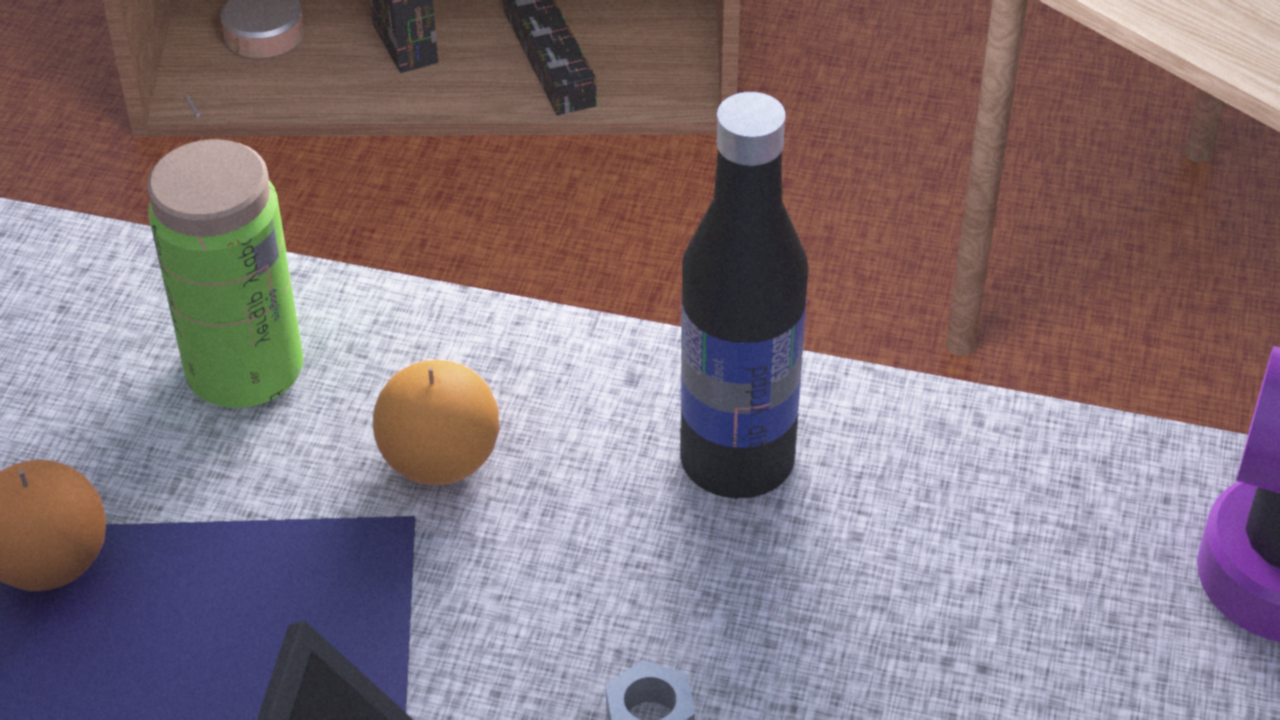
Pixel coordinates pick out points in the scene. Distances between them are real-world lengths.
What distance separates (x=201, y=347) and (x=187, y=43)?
4.286 feet

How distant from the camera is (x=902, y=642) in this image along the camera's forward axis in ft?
3.54

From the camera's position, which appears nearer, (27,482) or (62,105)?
(27,482)

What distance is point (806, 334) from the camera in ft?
6.91

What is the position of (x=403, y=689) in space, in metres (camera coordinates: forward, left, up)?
(1.058, 0.112, -0.156)

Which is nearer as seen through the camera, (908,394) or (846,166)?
(908,394)

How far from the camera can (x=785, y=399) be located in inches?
43.25

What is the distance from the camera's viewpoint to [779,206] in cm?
102.4

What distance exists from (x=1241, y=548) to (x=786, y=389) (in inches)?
9.08

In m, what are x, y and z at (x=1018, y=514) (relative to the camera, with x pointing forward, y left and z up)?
(1.133, -0.192, -0.078)

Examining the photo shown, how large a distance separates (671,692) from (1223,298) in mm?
1241

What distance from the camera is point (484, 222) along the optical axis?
221.5 cm

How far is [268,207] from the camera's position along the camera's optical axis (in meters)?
1.11

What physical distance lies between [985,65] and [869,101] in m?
0.49

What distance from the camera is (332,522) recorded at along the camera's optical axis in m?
1.13

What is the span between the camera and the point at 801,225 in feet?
7.25
